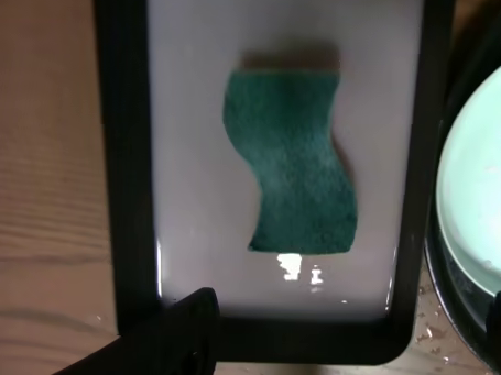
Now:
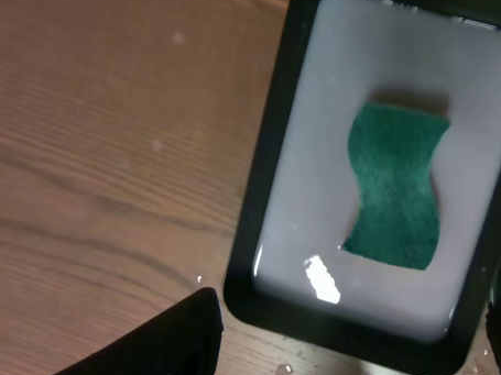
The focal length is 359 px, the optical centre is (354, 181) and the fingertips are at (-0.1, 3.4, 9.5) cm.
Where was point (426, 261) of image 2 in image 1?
[348, 241]
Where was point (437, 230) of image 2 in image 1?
[354, 203]
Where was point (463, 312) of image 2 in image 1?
[402, 285]
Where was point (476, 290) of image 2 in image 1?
[409, 260]
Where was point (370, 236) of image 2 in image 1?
[278, 228]
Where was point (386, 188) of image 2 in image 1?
[283, 169]
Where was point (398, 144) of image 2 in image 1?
[283, 115]
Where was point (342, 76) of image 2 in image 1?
[201, 43]
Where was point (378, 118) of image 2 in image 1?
[251, 88]
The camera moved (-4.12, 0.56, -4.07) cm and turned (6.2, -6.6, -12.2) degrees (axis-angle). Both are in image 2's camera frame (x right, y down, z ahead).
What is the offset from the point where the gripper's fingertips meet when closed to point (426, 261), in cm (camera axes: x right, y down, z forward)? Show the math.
In image 1: (348, 241)
Lens distortion: small
Corrected for the turn = (348, 241) rotated by (-6.2, 6.6, 12.2) degrees = (372, 284)
Disparity in x = 372 - 426 = -54 px
Pixels from centre = 372 - 354 = 18 px
Depth = (focal length * move right - pixels from centre * move ahead) / disparity = (359 * (-4.12) - 18 * (-4.07)) / (-54) = (-1479.08 - (-73.26)) / (-54) = -1405.82 / (-54) = 26.0 cm
Right of the camera = (x - centre x) * depth / focal length = (426 - 354) * 26.0 / 359 = 5.2 cm
Down from the camera = (y - centre y) * depth / focal length = (261 - 181) * 26.0 / 359 = 5.8 cm
From the fingertips = (right, down, depth) - fingertips = (5.2, 5.8, 26.0) - (-0.1, 3.4, 9.5) = (5.3, 2.4, 16.5) cm
Between the fingers? no
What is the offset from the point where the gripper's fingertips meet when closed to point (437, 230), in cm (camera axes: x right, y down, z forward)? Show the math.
In image 1: (354, 203)
Lens distortion: small
Corrected for the turn = (354, 203) rotated by (-6.2, 6.6, 12.2) degrees = (387, 246)
Disparity in x = 387 - 437 = -50 px
Pixels from centre = 387 - 354 = 33 px
Depth = (focal length * move right - pixels from centre * move ahead) / disparity = (359 * (-4.12) - 33 * (-4.07)) / (-50) = (-1479.08 - (-134.31)) / (-50) = -1344.77 / (-50) = 26.9 cm
Right of the camera = (x - centre x) * depth / focal length = (437 - 354) * 26.9 / 359 = 6.2 cm
Down from the camera = (y - centre y) * depth / focal length = (230 - 181) * 26.9 / 359 = 3.7 cm
From the fingertips = (right, down, depth) - fingertips = (6.2, 3.7, 26.9) - (-0.1, 3.4, 9.5) = (6.3, 0.3, 17.4) cm
Between the fingers? no
